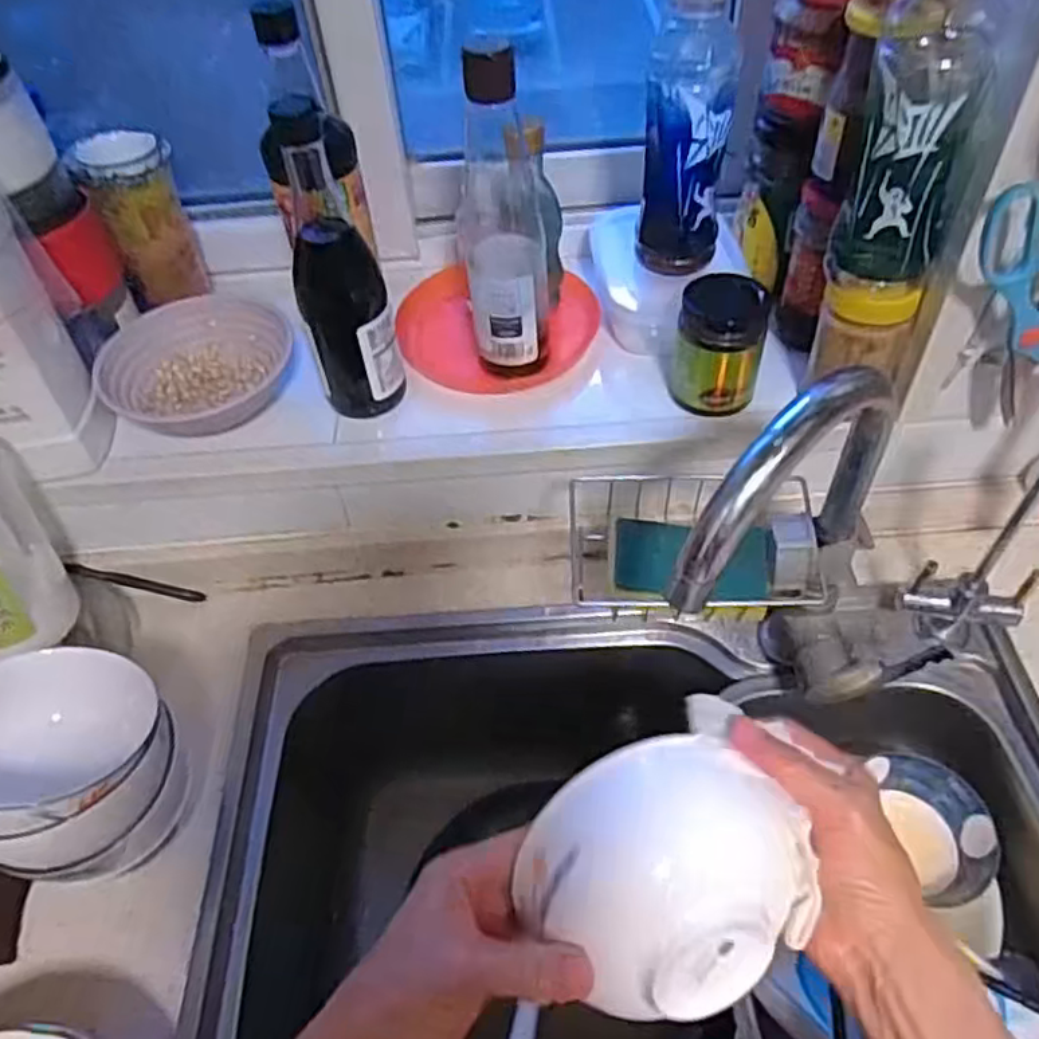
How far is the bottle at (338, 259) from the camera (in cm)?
61.9
